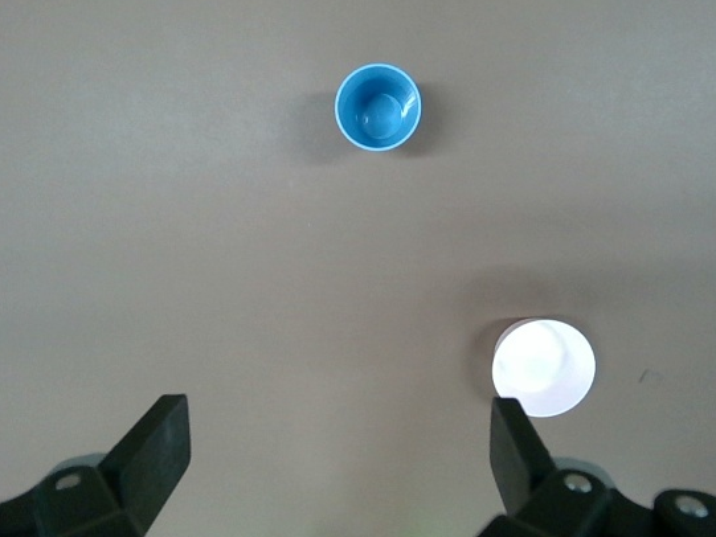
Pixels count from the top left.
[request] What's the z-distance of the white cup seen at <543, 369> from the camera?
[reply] ~24.9 in.
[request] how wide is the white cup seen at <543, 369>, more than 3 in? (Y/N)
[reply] Y.
